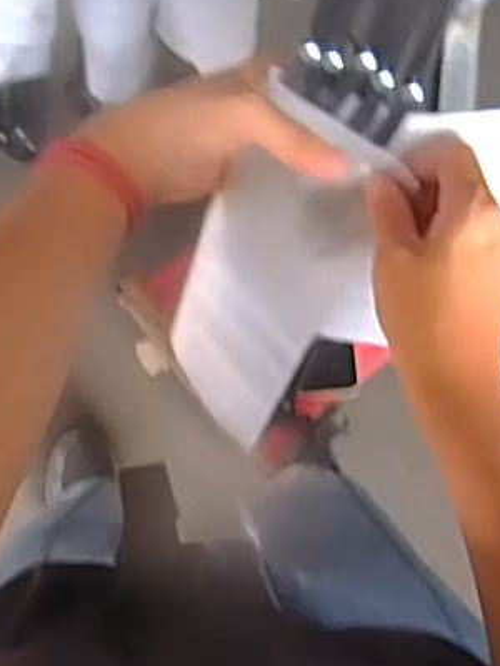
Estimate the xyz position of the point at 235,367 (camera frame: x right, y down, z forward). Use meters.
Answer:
(-0.007, 0.016, 0.472)

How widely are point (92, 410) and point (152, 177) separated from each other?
0.87 meters

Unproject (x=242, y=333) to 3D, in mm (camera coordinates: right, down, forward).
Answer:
(-4, 0, 467)

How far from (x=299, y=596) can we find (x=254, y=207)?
175 mm

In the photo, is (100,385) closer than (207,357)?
No

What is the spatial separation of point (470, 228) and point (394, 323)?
0.05 m

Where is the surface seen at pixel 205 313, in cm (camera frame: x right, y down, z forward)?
(-2.2, -1.0, 47.9)

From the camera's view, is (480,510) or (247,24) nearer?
(480,510)

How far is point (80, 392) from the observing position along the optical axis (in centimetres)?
125.5

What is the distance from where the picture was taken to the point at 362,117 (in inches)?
16.73

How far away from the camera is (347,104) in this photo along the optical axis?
16.76 inches

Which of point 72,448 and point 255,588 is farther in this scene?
point 72,448

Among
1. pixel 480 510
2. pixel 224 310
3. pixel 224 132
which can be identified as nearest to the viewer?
pixel 480 510

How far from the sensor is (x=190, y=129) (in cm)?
41.7

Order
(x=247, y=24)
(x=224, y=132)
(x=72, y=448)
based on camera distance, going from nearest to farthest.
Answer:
(x=224, y=132) → (x=247, y=24) → (x=72, y=448)

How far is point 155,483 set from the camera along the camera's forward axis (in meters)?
0.58

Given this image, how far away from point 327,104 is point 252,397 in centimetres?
14.6

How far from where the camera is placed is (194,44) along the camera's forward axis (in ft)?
1.91

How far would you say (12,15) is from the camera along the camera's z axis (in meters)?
0.54

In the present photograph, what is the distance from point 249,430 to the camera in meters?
0.47

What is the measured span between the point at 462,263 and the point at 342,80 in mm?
102

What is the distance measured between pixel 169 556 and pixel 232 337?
0.11 meters

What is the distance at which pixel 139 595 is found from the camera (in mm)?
385
